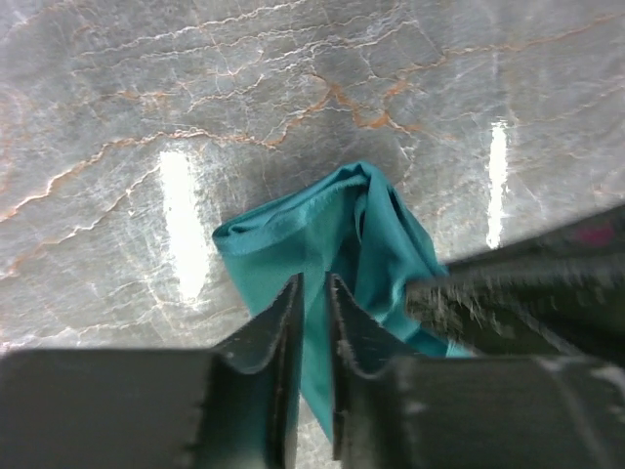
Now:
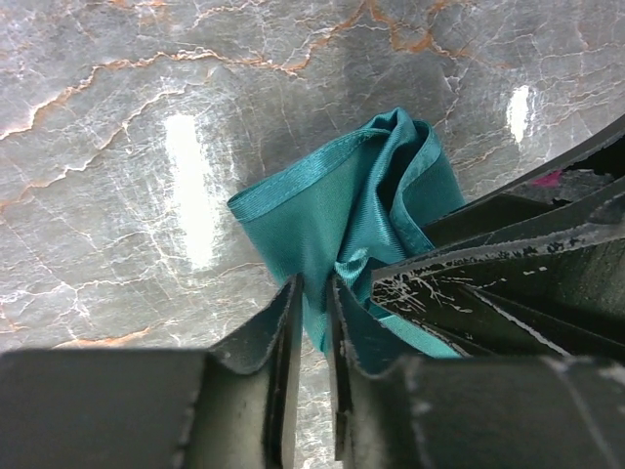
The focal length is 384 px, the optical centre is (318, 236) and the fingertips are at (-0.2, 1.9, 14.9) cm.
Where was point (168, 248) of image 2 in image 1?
[163, 295]
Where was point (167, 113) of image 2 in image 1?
[165, 181]
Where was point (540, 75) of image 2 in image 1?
[481, 145]
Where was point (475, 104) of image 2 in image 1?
[428, 168]
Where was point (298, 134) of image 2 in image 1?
[277, 196]
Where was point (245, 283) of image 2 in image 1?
[232, 325]
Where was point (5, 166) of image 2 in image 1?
[23, 227]
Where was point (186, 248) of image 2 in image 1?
[179, 295]
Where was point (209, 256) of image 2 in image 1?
[199, 301]
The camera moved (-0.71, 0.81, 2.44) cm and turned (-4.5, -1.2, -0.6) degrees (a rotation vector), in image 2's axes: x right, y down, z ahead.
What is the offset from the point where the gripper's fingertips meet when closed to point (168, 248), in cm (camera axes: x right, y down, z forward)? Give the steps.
Match in image 1: (163, 295)
Lens distortion: small
Corrected for the turn = (163, 295) rotated by (4.5, 1.2, 0.6) degrees = (173, 263)
Parallax in y = 263 − 248 = 15 px
Pixels from centre = 263 − 236 = 27 px
Depth = (focal length × move down − pixels from centre × move ahead) / parallax = (384 × 0.81 − 27 × 2.44) / 15 = (311.04 − 65.88) / 15 = 245.16 / 15 = 16.3 cm
Right of the camera = (x − centre x) × depth / focal length = (168 − 318) × 16.3 / 384 = -6.4 cm
Down from the camera = (y − centre y) × depth / focal length = (248 − 236) × 16.3 / 384 = 0.5 cm
Offset = (right, down, depth) − fingertips = (-6.4, 0.5, 16.3) − (-0.2, 1.9, 14.9) = (-6.2, -1.4, 1.4) cm
Would the fingertips close on that exact spot? no
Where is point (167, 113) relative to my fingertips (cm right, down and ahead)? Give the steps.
Match in image 1: (165, 181)
Lens distortion: small
Corrected for the turn = (165, 181) rotated by (4.5, 1.2, 0.6) degrees = (173, 149)
Parallax in y = 149 − 113 = 36 px
Pixels from centre = 149 − 236 = -87 px
Depth = (focal length × move down − pixels from centre × move ahead) / parallax = (384 × 0.81 − (-87) × 2.44) / 36 = (311.04 − (-212.28)) / 36 = 523.32 / 36 = 14.5 cm
Right of the camera = (x − centre x) × depth / focal length = (167 − 318) × 14.5 / 384 = -5.7 cm
Down from the camera = (y − centre y) × depth / focal length = (113 − 236) × 14.5 / 384 = -4.6 cm
Offset = (right, down, depth) − fingertips = (-5.7, -4.6, 14.5) − (-0.2, 1.9, 14.9) = (-5.5, -6.5, -0.4) cm
Would the fingertips close on that exact spot? no
